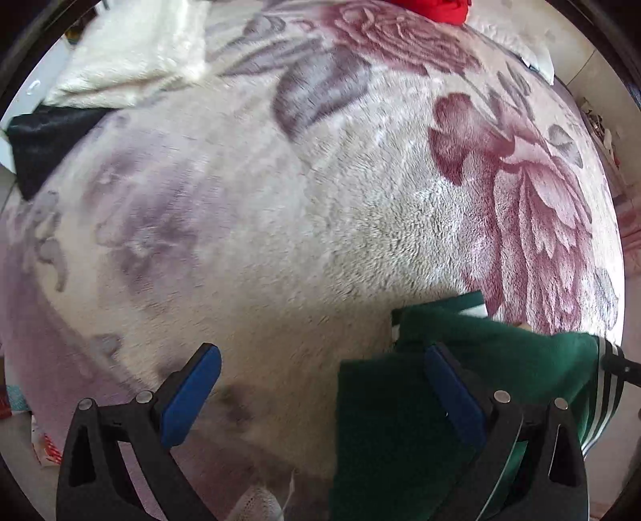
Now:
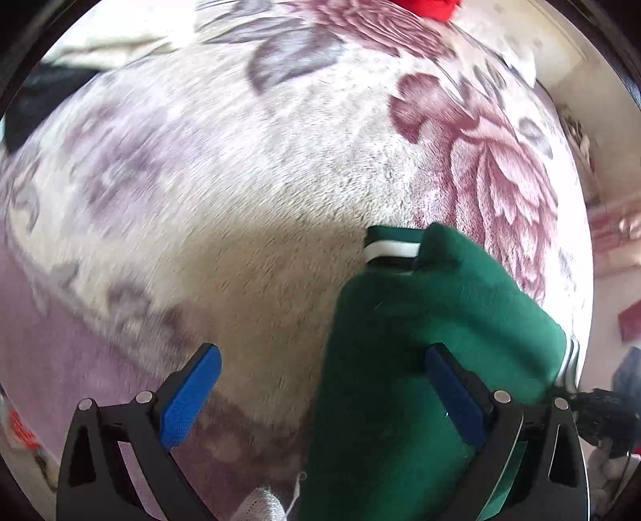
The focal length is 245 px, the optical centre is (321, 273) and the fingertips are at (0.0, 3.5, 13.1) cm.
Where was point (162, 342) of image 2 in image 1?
[219, 416]
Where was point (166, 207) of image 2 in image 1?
[208, 283]
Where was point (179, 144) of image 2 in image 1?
[211, 207]
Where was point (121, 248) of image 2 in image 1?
[166, 325]
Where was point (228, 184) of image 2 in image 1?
[272, 256]
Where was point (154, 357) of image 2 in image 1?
[213, 428]
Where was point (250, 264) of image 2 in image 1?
[304, 343]
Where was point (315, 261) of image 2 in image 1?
[369, 336]
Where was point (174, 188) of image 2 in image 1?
[214, 262]
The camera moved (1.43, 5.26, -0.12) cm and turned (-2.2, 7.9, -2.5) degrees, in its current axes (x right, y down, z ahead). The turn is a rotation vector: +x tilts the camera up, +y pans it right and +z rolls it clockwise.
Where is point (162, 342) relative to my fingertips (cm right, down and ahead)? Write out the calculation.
Match in image 1: (219, 416)
Lens distortion: too large to triangulate
Depth by eye ≈ 15.6 cm
Right of the camera ≈ -12.4 cm
Down from the camera ≈ 5.3 cm
From the fingertips = (right, down, depth) - fingertips = (-12.4, 5.3, 15.6) - (0.0, 3.5, 13.1) = (-12.4, 1.8, 2.5) cm
Between the fingers? no
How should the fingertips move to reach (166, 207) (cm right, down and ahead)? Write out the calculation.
Match in image 1: (208, 283)
Lens distortion: too large to triangulate
Depth by eye ≈ 17.1 cm
Right of the camera ≈ -13.1 cm
Down from the camera ≈ -5.6 cm
From the fingertips = (right, down, depth) - fingertips = (-13.1, -5.6, 17.1) - (0.0, 3.5, 13.1) = (-13.1, -9.1, 4.0) cm
Between the fingers? no
